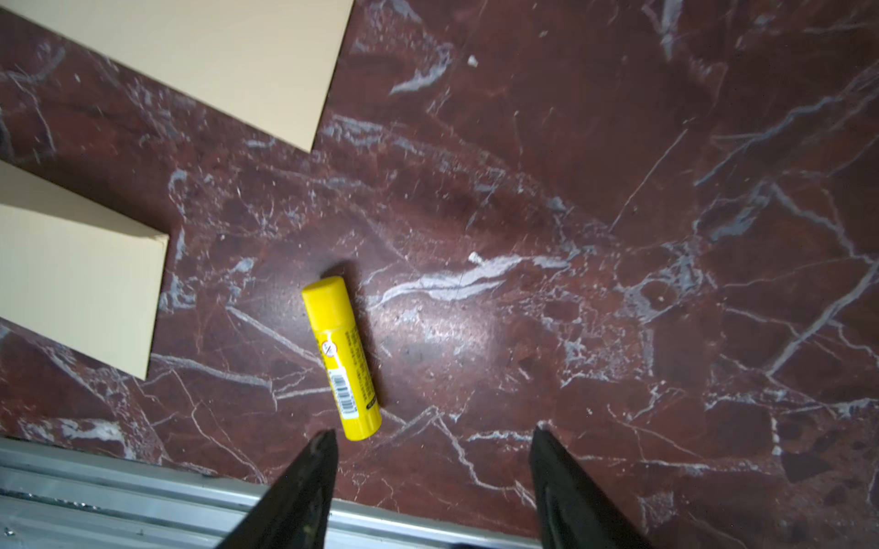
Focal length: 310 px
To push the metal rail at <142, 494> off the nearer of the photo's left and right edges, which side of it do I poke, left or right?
Right
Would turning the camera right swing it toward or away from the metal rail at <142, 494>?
Away from
